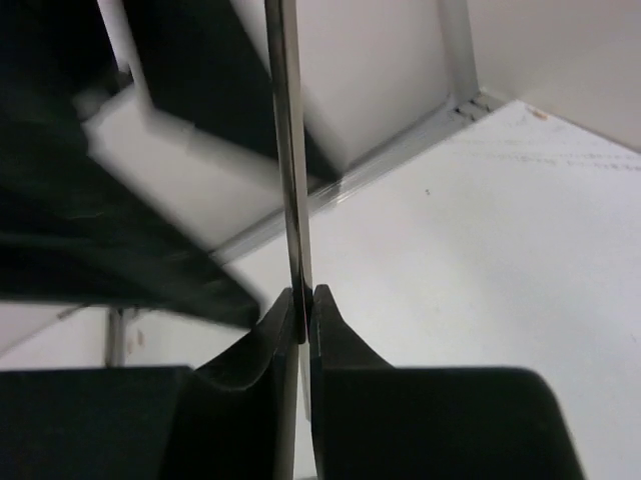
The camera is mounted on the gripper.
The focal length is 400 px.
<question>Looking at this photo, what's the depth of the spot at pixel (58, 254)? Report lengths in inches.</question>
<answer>4.1 in</answer>
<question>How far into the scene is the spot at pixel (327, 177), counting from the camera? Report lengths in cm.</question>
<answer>12.2 cm</answer>
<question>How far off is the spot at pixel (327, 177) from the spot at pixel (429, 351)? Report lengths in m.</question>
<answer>0.319 m</answer>
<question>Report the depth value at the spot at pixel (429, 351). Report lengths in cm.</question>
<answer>39.4 cm</answer>
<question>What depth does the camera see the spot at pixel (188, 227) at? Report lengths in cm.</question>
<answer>68.7 cm</answer>
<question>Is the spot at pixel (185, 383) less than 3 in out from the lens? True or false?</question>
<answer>true</answer>
